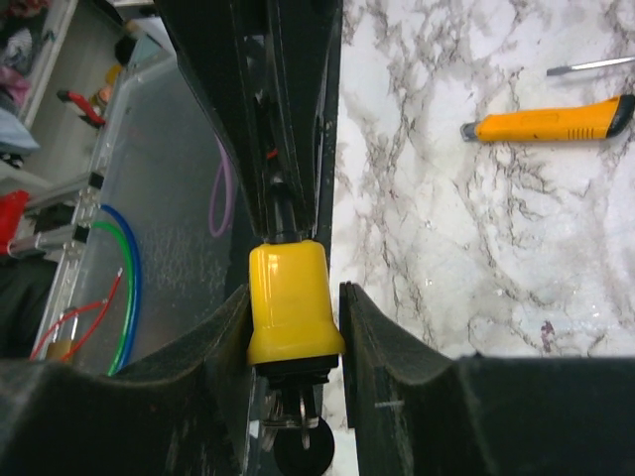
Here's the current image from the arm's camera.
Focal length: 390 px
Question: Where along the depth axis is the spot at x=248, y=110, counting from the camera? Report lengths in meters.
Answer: about 0.111 m

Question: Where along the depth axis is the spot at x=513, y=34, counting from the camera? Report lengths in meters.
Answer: about 0.422 m

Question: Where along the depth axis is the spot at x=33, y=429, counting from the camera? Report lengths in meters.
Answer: about 0.034 m

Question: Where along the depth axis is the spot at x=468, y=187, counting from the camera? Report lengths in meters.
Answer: about 0.390 m

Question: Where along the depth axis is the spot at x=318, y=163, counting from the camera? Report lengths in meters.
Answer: about 0.504 m

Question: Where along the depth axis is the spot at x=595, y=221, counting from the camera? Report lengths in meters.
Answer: about 0.323 m

